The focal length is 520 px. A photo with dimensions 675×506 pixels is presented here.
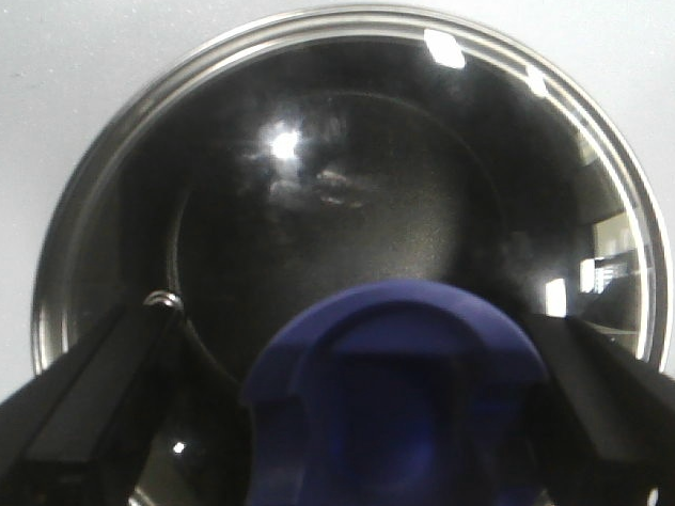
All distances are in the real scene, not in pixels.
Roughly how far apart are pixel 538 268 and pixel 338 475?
0.14 meters

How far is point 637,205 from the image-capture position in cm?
14.3

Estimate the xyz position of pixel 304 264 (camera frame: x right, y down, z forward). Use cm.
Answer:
(-1.4, 0.5, 22.2)

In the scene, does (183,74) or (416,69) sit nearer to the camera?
(183,74)

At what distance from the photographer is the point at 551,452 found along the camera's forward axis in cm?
8.5

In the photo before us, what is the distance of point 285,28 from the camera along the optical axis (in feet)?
0.42

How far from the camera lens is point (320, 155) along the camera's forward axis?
0.700 ft

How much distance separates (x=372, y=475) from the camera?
0.315 feet

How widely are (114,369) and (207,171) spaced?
0.444 ft

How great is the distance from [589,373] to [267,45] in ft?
0.34

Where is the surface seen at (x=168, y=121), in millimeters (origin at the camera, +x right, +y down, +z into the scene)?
(-45, -35, 138)

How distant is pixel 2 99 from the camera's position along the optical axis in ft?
0.69

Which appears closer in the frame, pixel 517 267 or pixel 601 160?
pixel 601 160

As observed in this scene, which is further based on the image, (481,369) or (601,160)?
(601,160)

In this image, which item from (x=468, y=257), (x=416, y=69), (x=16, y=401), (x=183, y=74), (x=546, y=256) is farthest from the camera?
(x=468, y=257)

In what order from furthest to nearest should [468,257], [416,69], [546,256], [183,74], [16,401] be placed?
[468,257]
[546,256]
[416,69]
[183,74]
[16,401]

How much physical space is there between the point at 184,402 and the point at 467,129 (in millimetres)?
140

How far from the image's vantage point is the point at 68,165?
216 mm

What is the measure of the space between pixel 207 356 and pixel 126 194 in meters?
0.10

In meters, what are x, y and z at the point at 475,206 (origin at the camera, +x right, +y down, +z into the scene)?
(0.059, -0.020, 0.223)

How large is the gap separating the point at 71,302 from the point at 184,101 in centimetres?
6.0

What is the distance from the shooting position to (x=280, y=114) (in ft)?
0.68

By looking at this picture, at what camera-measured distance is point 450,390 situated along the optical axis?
0.301 ft
